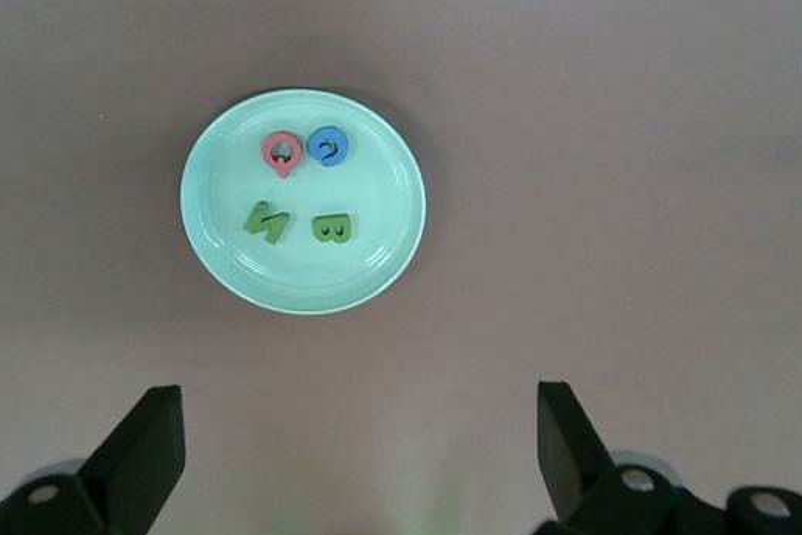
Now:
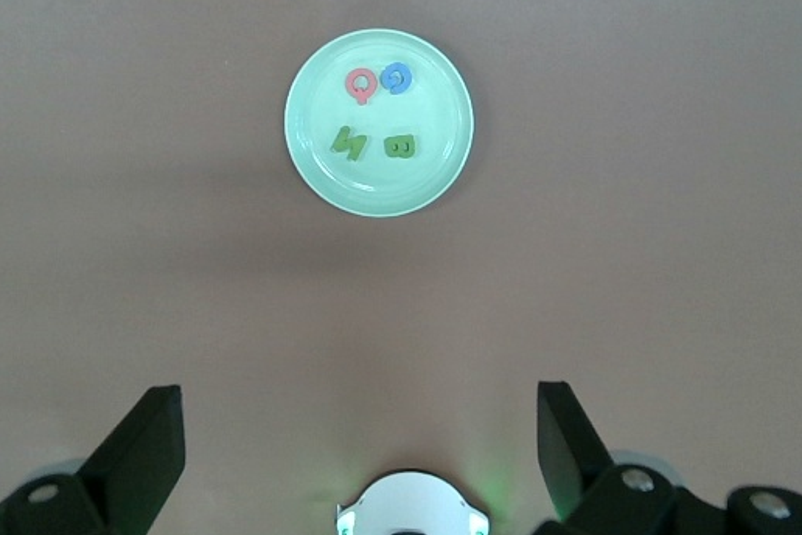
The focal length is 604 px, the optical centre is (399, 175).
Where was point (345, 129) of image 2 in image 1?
[262, 206]
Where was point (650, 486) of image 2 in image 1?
on the gripper
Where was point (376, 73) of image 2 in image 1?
[302, 139]
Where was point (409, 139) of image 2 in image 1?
[344, 219]
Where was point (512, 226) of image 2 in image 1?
[467, 318]
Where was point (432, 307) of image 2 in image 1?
[369, 402]
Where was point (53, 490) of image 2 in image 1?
on the gripper
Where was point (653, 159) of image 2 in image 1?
[640, 249]
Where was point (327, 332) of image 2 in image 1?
[243, 427]
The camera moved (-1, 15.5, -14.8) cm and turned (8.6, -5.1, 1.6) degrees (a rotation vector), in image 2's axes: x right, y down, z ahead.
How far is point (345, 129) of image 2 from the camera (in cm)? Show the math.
In image 1: (262, 206)
Lens distortion: small
Corrected for the turn = (262, 206) rotated by (-8.6, 5.1, -1.6) degrees = (318, 300)
Disparity in y = 300 − 129 = 171 px
Pixels from centre = 300 − 175 = 125 px
Depth = (focal length × move down − pixels from centre × move ahead) / disparity = (604 × 15.5 − 125 × (-14.8)) / 171 = (9362 − (-1850)) / 171 = 11212 / 171 = 65.6 cm
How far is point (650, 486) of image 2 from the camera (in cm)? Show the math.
In image 1: it moves with the camera, so can't triangulate
Depth ≈ 10.1 cm
